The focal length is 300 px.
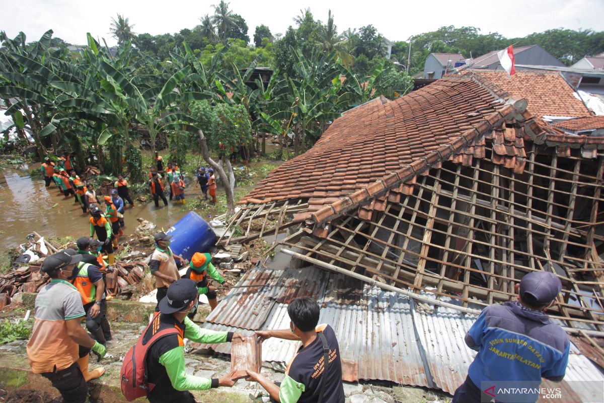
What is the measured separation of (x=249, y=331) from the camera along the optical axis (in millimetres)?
4016

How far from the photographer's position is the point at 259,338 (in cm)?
273

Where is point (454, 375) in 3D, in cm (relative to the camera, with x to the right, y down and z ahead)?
(163, 186, 317)

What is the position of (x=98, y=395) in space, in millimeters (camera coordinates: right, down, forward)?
(-2263, 2162, 3303)

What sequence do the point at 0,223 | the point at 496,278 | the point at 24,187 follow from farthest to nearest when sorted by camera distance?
the point at 24,187
the point at 0,223
the point at 496,278

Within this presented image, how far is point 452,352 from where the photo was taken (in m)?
3.40

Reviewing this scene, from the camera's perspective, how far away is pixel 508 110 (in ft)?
16.1

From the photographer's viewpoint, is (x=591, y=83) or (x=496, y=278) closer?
(x=496, y=278)

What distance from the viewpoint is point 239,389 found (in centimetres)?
310

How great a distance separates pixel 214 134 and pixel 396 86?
14.1 meters

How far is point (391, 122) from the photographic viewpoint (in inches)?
317

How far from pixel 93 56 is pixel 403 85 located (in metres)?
18.3

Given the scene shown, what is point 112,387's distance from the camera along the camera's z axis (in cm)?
327

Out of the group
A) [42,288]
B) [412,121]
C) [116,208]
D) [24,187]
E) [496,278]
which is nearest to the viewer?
[42,288]

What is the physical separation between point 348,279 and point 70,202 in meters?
13.8

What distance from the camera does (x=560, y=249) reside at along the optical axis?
4387 millimetres

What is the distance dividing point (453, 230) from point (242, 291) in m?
3.72

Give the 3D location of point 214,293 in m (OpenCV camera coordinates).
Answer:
(-1.51, 1.58, 5.09)

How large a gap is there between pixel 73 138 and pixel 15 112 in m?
2.62

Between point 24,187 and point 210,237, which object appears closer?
point 210,237

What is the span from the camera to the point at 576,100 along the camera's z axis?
13055 mm

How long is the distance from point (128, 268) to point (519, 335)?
7829 mm
